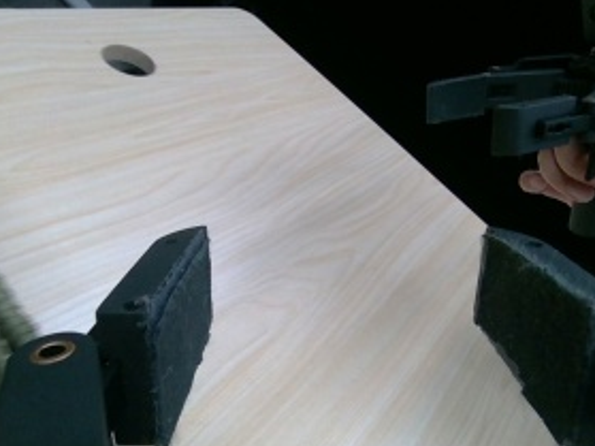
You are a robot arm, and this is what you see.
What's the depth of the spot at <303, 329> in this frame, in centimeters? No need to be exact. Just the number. 33
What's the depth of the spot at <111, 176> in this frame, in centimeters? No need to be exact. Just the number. 35
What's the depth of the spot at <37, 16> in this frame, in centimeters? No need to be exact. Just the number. 43
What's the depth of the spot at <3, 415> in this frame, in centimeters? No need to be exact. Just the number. 5
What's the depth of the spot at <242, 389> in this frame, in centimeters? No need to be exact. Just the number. 28
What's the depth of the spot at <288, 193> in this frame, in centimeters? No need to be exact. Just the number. 43
